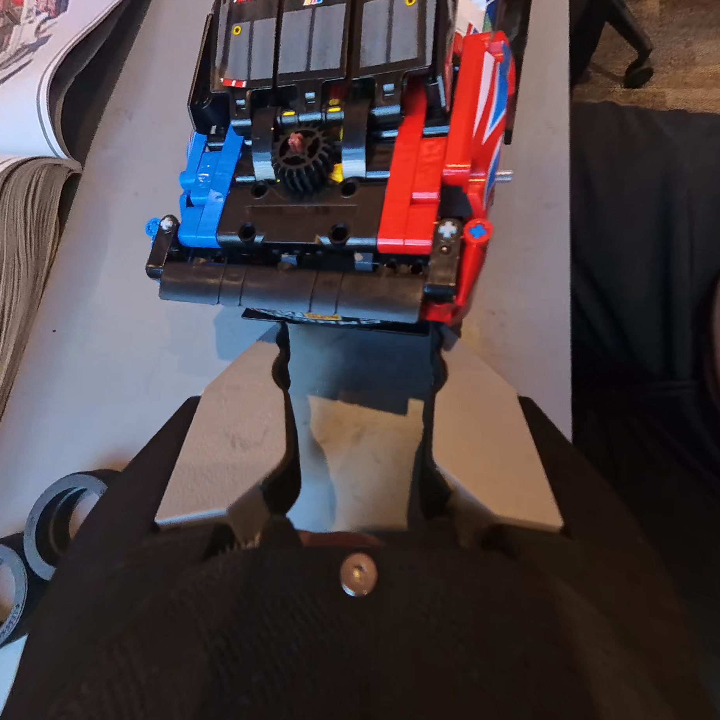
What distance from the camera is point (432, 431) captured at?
0.263 feet

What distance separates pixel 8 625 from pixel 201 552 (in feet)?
0.489

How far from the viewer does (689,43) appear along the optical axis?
38.03 inches

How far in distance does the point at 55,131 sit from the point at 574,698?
11.95 inches

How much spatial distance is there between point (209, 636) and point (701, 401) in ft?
1.081

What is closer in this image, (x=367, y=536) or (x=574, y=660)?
(x=574, y=660)

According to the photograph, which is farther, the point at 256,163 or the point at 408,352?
the point at 408,352

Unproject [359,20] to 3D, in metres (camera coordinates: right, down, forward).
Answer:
(0.000, -0.103, 0.094)

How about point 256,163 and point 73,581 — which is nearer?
point 73,581

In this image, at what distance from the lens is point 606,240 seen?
10.71 inches

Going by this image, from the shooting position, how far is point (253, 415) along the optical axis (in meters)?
0.085

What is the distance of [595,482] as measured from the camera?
2.68 inches

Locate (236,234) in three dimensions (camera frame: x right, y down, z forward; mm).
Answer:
(-41, -41, 103)

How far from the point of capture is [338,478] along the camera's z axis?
0.143 metres

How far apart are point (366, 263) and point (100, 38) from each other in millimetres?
270

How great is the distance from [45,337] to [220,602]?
203 mm

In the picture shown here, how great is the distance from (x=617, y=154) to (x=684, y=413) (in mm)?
226

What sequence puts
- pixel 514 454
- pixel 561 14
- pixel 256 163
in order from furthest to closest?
pixel 561 14 → pixel 256 163 → pixel 514 454

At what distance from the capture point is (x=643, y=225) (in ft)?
0.850

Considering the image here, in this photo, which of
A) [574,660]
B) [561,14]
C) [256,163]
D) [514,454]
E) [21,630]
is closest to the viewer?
[574,660]

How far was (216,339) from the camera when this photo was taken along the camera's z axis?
164 mm

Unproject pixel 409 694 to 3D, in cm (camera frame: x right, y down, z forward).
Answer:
(0.6, 4.1, 4.0)

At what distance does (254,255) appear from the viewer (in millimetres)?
107
